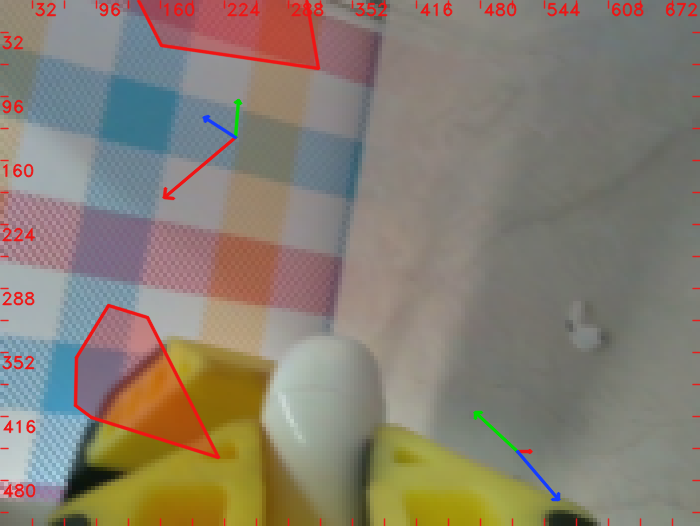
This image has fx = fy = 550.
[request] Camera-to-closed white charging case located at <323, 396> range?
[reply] approx. 8.9 cm
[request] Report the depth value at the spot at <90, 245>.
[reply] approx. 66.5 cm
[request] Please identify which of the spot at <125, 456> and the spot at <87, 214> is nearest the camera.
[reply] the spot at <125, 456>
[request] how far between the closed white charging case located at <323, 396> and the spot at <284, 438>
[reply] approx. 0.9 cm
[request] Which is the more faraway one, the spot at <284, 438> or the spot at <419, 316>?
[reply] the spot at <419, 316>
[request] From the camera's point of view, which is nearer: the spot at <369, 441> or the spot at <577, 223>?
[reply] the spot at <369, 441>
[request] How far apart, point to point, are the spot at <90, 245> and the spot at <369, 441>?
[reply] approx. 67.1 cm
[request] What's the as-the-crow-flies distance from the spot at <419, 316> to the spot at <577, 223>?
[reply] approx. 19.5 cm
